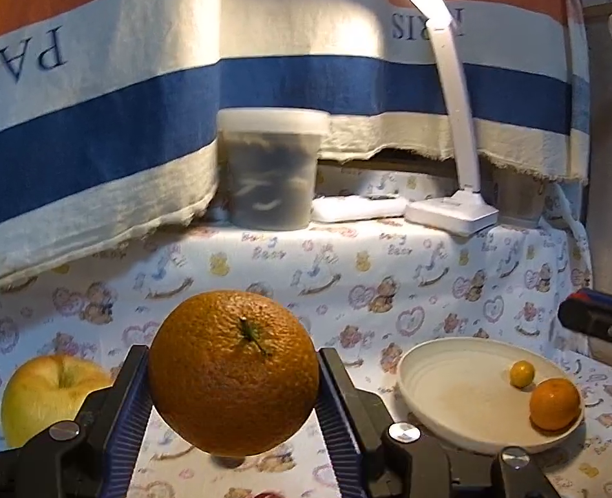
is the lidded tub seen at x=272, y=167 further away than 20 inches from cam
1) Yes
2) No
2
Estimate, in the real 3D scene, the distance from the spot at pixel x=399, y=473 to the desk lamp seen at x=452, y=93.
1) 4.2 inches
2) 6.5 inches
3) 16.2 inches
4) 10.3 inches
3
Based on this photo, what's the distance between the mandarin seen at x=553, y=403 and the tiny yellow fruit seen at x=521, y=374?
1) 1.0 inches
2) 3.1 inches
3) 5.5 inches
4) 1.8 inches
2
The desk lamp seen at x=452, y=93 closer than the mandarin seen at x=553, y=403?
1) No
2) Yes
1
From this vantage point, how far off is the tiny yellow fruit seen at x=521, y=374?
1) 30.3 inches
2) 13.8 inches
2
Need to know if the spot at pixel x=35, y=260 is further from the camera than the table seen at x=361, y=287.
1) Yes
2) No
2
